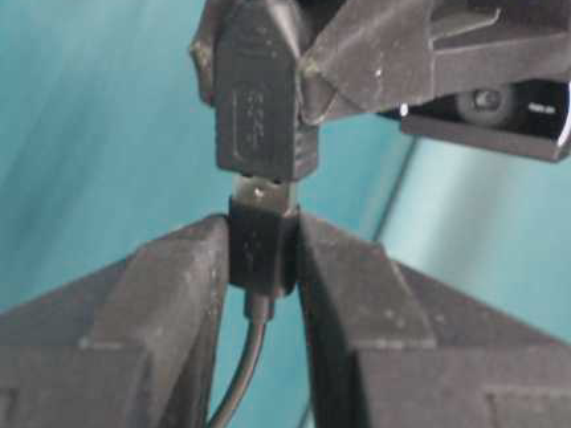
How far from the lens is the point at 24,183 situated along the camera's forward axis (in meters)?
0.282

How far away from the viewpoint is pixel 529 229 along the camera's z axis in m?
0.623

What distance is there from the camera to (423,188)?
62.4cm

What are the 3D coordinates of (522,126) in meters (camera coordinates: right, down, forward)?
(0.061, -0.023, 0.225)

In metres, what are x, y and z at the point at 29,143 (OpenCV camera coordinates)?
(-0.083, -0.023, 0.278)

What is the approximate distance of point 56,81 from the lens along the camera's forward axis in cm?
27.7

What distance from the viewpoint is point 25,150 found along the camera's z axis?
27.7 centimetres

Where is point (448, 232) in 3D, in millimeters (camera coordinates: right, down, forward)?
(119, 14, 630)

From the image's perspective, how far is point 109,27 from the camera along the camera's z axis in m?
0.287

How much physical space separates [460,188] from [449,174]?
13 mm

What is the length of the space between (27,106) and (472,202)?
0.421 meters

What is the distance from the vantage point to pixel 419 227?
0.628 meters

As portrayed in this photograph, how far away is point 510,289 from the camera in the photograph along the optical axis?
62.0 cm

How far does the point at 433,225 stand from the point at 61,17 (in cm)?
40.9

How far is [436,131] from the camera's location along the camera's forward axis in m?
0.243
